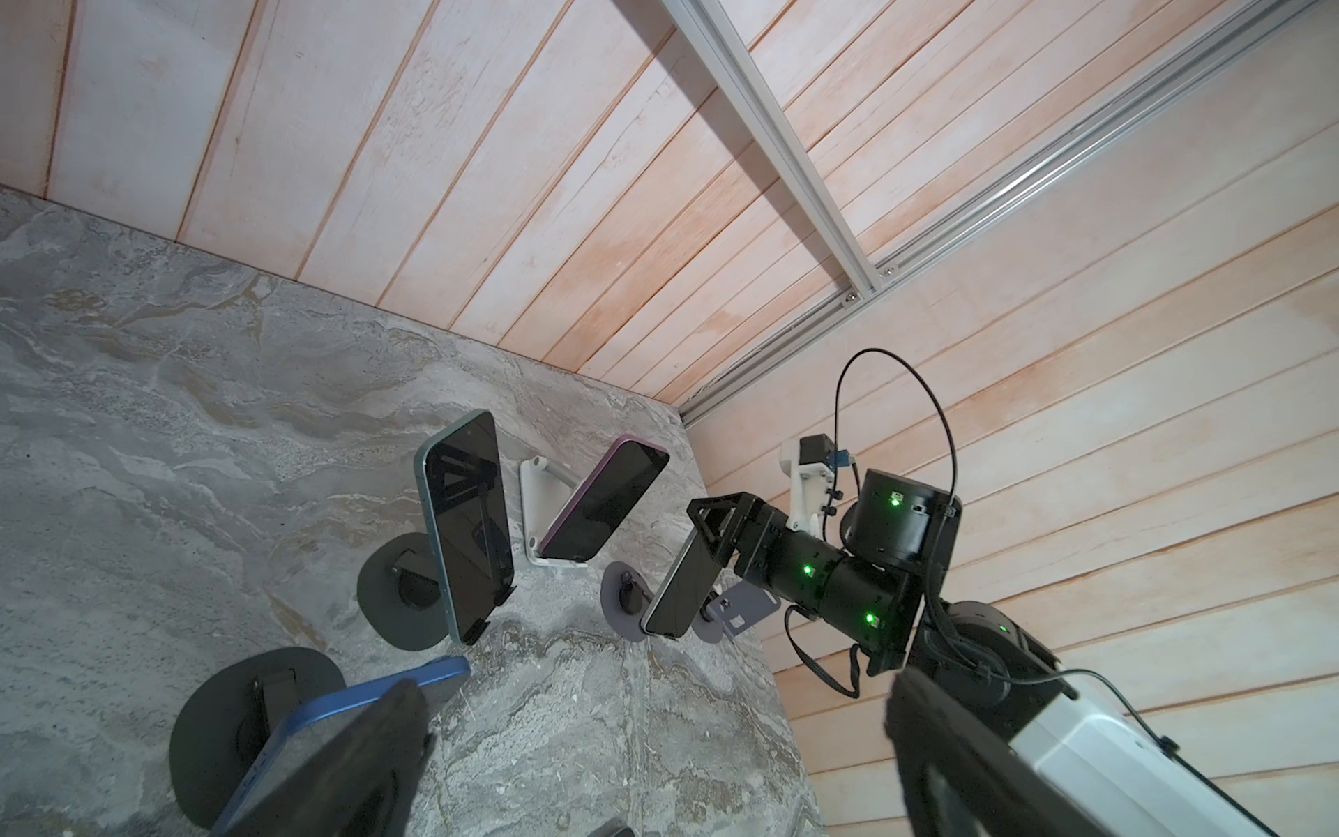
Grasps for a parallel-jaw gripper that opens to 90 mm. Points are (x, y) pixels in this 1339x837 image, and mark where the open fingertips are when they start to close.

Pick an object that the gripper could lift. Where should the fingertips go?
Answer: [[596, 455], [659, 483]]

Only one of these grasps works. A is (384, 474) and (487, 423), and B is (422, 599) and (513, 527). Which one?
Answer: B

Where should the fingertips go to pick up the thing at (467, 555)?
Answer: [[406, 527], [505, 468]]

